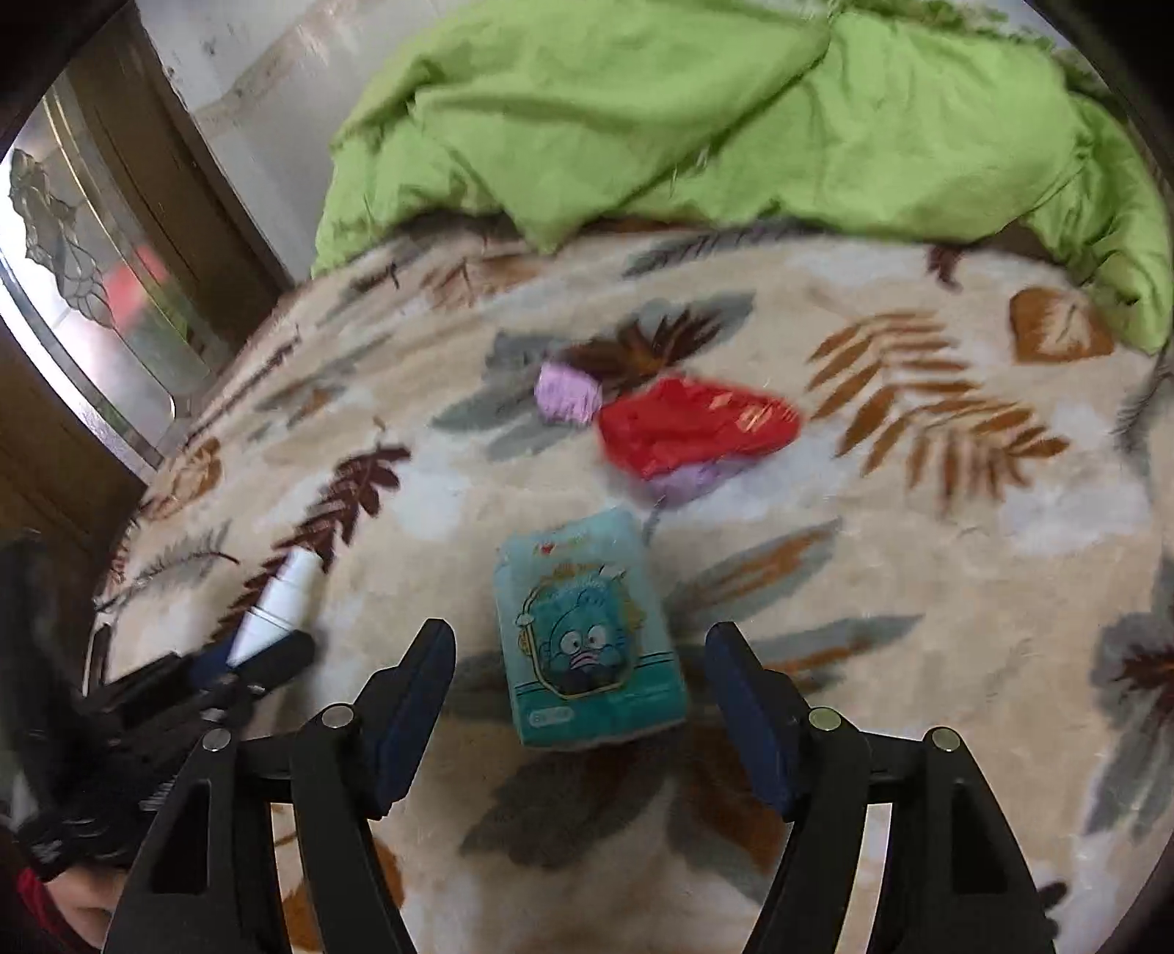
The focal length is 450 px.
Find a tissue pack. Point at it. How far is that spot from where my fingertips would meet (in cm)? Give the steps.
Where the fingertips would meet: at (582, 630), depth ≈ 12.9 cm
Tissue pack: at (593, 667), depth ≈ 12.2 cm
Forward = object depth − fingertip depth = 12.2 − 12.9 = -0.7 cm
Right of the fingertips ≈ 0.3 cm
Down from the fingertips ≈ 0.9 cm
Total distance = √(forward² + right² + down²) = √((-0.7)² + 0.3² + 0.9²) = 1.2 cm
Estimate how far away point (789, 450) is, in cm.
17.3
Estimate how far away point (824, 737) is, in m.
0.067
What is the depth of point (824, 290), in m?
0.228
